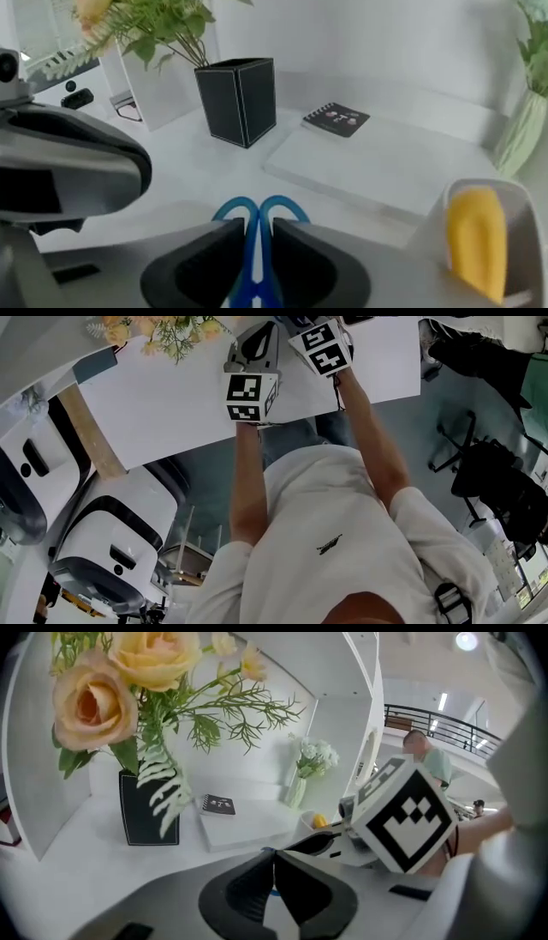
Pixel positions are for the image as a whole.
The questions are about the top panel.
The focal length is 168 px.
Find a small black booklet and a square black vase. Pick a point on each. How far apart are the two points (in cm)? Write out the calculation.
Small black booklet: at (334, 120), depth ≈ 25.9 cm
Square black vase: at (237, 100), depth ≈ 21.6 cm
Difference in the image plane ≈ 15.4 cm
Depth difference = 25.9 - 21.6 = 4.3 cm
Straight-line distance = sqrt(difference in the image plane^2 + depth difference^2) = sqrt(15.4^2 + 4.3^2) = 16.0 cm
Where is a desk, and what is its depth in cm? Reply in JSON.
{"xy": [177, 160], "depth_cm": 24.9}
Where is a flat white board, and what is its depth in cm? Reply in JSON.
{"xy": [390, 164], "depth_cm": 17.1}
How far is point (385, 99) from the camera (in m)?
0.26
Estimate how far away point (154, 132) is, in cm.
34.1
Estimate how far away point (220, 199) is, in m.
0.18
